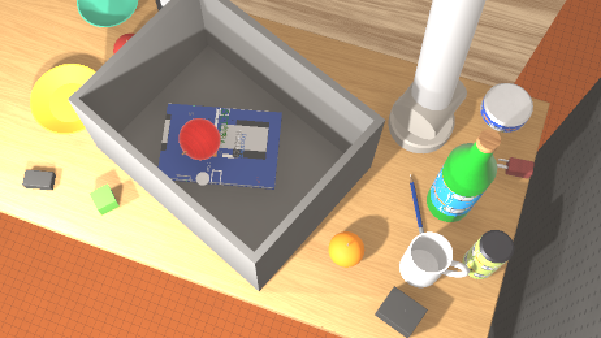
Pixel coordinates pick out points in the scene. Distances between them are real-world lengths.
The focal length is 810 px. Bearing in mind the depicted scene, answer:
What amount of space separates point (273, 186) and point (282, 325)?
94.0 cm

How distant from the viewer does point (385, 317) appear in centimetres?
133.3

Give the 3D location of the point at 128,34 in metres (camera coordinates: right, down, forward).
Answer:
(-0.321, -0.251, 1.476)

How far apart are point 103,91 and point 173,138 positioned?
189 mm

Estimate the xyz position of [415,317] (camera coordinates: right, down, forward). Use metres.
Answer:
(0.184, 0.241, 1.333)

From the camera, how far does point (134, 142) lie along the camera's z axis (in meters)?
1.460

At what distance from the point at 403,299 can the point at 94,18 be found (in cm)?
78.6

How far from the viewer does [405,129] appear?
4.739 ft

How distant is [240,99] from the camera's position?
149.2 centimetres

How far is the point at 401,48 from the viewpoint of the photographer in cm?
218.4

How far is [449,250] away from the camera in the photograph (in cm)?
130.4

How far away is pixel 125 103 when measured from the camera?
1402 mm

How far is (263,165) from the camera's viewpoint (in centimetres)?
143.8

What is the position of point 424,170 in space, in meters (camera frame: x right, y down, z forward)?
(0.219, 0.003, 1.457)

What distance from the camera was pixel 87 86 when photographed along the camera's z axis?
1259mm
